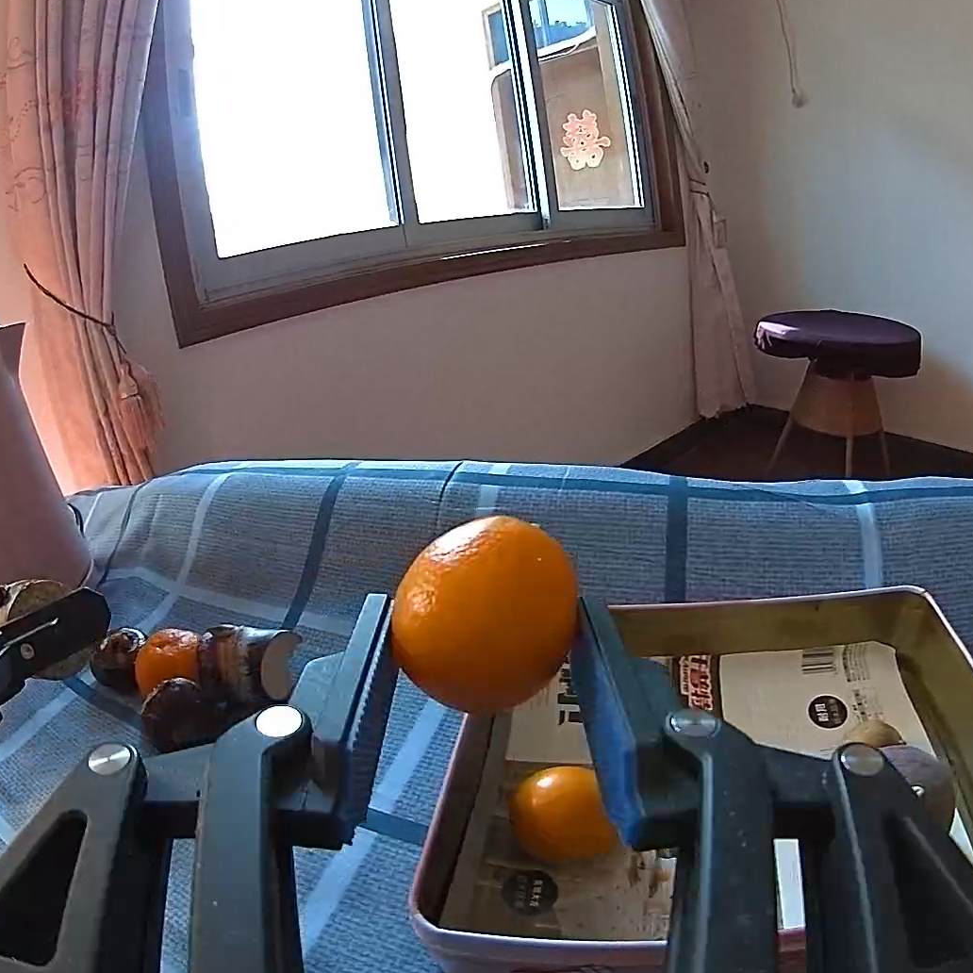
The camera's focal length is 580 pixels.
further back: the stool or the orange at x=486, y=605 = the stool
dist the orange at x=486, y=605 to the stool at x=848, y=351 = 73 in
